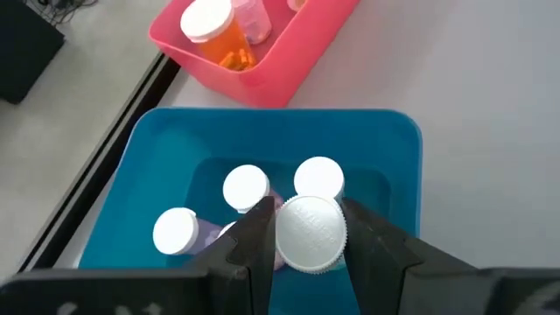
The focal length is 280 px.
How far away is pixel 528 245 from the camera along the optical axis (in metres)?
0.164

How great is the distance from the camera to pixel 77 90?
1.704 m

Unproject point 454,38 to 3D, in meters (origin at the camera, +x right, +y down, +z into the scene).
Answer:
(0.142, -0.101, 0.232)

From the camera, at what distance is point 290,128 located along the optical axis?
18.4 cm

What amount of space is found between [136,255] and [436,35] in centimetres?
29.3

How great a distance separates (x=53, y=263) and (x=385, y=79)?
1.094ft

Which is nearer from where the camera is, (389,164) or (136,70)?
(389,164)

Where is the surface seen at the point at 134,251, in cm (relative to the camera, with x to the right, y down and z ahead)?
(-10.5, 6.5, 19.9)

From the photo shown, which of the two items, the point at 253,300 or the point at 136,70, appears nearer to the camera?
the point at 253,300

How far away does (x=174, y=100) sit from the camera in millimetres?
293

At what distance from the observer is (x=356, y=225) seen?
87mm

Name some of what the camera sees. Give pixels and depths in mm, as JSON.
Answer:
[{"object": "white-capped medicine bottle", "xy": [311, 235], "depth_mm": 96}, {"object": "blue bin", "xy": [384, 131], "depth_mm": 164}, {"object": "pink bin", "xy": [289, 71], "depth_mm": 222}, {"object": "orange bottle", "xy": [219, 39], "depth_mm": 224}]

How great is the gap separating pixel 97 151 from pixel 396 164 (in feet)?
0.889

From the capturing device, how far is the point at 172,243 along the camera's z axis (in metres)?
0.158

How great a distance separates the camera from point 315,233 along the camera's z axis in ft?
0.314

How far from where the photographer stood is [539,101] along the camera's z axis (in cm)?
19.4

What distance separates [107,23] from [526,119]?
237.3cm

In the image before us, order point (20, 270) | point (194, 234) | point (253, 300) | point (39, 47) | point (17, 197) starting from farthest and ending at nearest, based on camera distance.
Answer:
point (39, 47), point (17, 197), point (20, 270), point (194, 234), point (253, 300)
